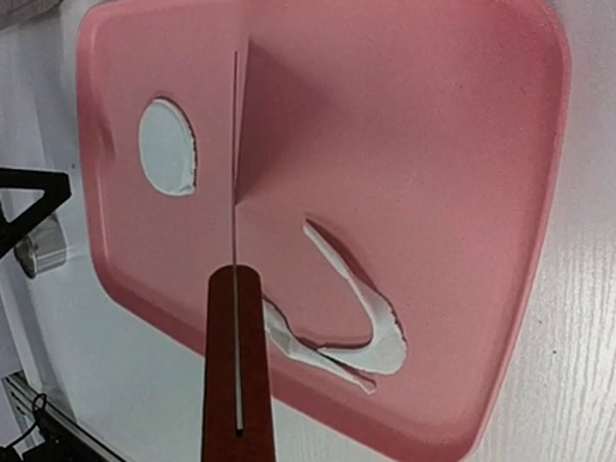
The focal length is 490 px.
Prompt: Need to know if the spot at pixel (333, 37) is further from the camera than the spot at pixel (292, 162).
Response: no

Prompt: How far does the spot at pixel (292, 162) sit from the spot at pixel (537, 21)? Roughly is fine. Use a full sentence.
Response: The spot at pixel (537, 21) and the spot at pixel (292, 162) are 13 centimeters apart.

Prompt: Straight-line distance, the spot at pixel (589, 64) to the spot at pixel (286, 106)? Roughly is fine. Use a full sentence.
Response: The real-world distance between the spot at pixel (589, 64) and the spot at pixel (286, 106) is approximately 13 centimeters.

